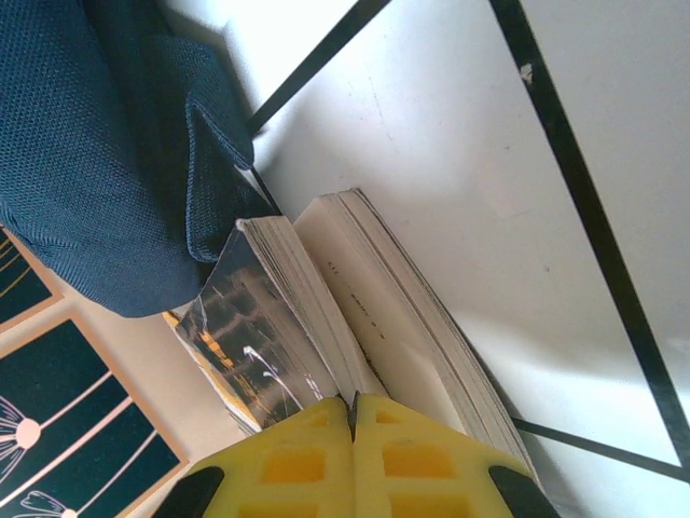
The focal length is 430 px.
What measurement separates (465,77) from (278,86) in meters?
0.054

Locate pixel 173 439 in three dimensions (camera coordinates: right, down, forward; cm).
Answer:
(-29.3, 30.0, 72.1)

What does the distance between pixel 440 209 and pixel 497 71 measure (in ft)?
0.100

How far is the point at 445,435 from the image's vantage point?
7.1cm

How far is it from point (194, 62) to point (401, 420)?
10.4 cm

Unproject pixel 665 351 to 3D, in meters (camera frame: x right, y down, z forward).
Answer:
(0.052, 0.014, 0.068)

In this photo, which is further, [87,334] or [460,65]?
[87,334]

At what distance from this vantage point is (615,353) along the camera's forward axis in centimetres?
7.5

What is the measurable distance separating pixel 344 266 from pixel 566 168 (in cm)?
5.7

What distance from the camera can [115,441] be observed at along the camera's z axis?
68.1cm

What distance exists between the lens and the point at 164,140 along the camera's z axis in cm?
12.4

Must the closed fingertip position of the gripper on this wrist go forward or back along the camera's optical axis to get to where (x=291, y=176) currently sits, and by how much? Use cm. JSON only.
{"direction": "forward", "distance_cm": 3.2}

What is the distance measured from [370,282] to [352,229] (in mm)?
13

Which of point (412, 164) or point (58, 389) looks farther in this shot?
point (58, 389)

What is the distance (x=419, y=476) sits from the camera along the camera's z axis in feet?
0.234

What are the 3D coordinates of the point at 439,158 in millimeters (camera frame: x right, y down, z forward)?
(18, -20, 80)

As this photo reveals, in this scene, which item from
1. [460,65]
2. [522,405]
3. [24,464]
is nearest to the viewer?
[460,65]

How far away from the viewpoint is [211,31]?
113mm

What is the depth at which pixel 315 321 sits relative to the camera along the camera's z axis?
0.098m

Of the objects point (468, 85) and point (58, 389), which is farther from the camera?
point (58, 389)

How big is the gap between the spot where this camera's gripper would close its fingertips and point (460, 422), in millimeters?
27

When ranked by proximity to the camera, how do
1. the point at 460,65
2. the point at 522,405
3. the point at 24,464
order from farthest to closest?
the point at 24,464
the point at 522,405
the point at 460,65

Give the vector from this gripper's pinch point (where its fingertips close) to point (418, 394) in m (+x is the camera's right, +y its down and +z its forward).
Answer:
(0.017, -0.001, 0.016)

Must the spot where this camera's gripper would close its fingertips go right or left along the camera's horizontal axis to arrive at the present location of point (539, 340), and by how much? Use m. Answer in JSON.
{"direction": "right", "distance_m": 0.038}

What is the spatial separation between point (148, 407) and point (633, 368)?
2.518 feet

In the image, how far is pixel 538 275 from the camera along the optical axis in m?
0.078

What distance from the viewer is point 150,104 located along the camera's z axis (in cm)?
11.9
